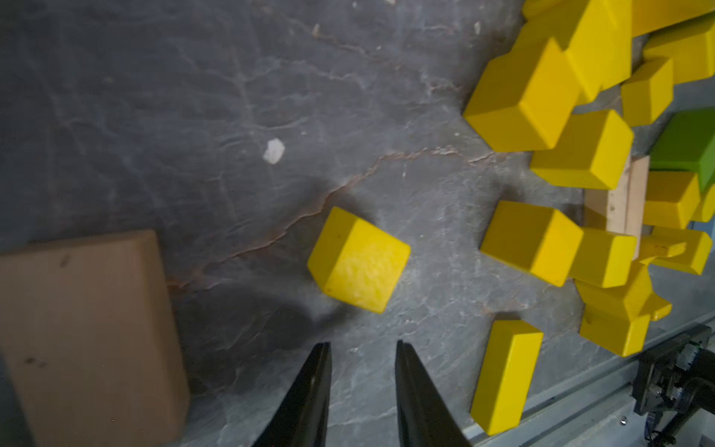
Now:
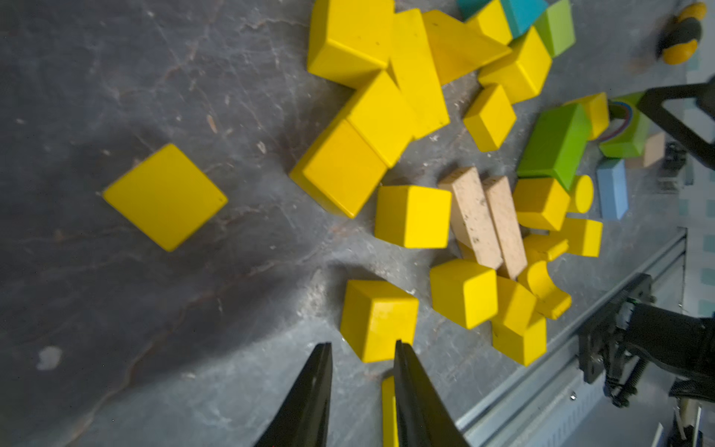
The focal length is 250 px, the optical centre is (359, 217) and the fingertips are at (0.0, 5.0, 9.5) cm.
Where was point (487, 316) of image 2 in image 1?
[616, 284]
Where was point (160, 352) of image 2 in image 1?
[350, 192]
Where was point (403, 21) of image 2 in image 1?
out of view
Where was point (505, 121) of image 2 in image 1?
[663, 99]
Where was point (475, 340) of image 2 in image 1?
[567, 320]
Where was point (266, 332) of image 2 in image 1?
[428, 219]
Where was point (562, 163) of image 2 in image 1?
[706, 160]
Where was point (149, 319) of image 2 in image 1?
[353, 155]
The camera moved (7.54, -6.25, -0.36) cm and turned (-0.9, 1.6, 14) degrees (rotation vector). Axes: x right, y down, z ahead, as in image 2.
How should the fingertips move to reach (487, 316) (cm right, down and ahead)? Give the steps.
In image 1: (616, 284)
Lens distortion: small
Without the rotation = (616, 284) rotated by (0.9, -1.6, -14) degrees = (609, 217)
Parallax in x = 609 - 487 = 122 px
Pixels from centre = 609 - 359 = 250 px
Depth = (focal length * move right - pixels from centre * move ahead) / parallax = (250 * 7.54 - 250 * (-0.36)) / 122 = (1885 - (-90)) / 122 = 1975 / 122 = 16.2 cm
Right of the camera ~ 8.3 cm
Down from the camera ~ 6.0 cm
Offset = (right, down, depth) - fingertips = (8.3, 6.0, 16.2) - (0.0, 5.0, 9.5) = (8.3, 1.0, 6.7) cm
Would the fingertips close on that exact spot? no
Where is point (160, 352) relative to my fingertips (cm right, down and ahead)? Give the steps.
In image 1: (350, 192)
Lens distortion: small
Without the rotation = (350, 192) rotated by (0.9, -1.6, -14) degrees = (337, 192)
Parallax in x = 337 - 160 = 177 px
Pixels from centre = 337 - 359 = -22 px
Depth = (focal length * move right - pixels from centre * move ahead) / parallax = (250 * 7.54 - (-22) * (-0.36)) / 177 = (1885 - 7.92) / 177 = 1877.08 / 177 = 10.6 cm
Right of the camera ~ -8.5 cm
Down from the camera ~ 5.4 cm
Offset = (right, down, depth) - fingertips = (-8.5, 5.4, 10.6) - (0.0, 5.0, 9.5) = (-8.5, 0.4, 1.1) cm
Would the fingertips close on that exact spot? no
